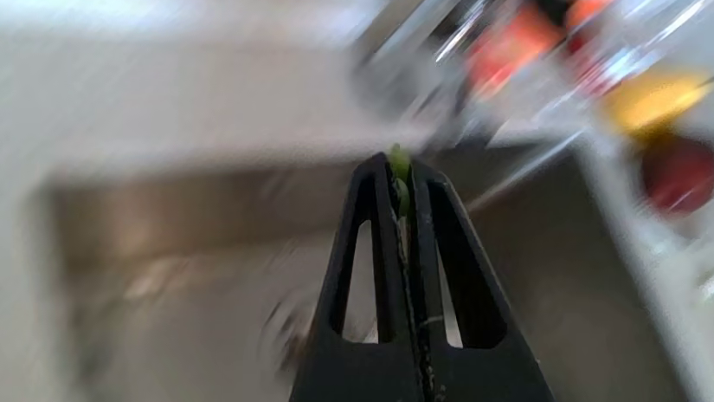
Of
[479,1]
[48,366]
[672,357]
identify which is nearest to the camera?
[48,366]

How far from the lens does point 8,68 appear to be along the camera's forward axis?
0.310 m

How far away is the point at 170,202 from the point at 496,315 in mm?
296

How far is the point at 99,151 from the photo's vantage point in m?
0.322

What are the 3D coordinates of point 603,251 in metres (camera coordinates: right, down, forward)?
(0.257, 0.053, 0.585)

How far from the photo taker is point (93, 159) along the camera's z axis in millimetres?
318

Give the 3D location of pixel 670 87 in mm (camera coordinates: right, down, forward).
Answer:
(306, -111, 548)

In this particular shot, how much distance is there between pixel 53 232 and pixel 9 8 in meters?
0.127

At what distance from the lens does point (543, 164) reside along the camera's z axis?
0.611 metres

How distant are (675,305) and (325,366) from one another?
56.1cm

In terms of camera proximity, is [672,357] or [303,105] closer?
[303,105]

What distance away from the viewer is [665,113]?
1.852 ft

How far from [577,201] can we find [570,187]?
1.7 centimetres

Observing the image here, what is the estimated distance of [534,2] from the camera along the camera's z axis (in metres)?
0.405

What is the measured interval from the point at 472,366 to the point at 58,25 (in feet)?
1.099

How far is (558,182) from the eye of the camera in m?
0.611

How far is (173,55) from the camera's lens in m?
0.376

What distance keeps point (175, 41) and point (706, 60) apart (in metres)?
0.533

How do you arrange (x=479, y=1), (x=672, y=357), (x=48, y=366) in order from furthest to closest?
(x=672, y=357), (x=479, y=1), (x=48, y=366)

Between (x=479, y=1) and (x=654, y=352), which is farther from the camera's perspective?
(x=654, y=352)

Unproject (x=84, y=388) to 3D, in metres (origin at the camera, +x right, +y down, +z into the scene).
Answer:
(-0.134, 0.092, 0.270)

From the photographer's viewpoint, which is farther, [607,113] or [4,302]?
[607,113]

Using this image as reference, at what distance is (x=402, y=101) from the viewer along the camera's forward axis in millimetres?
433
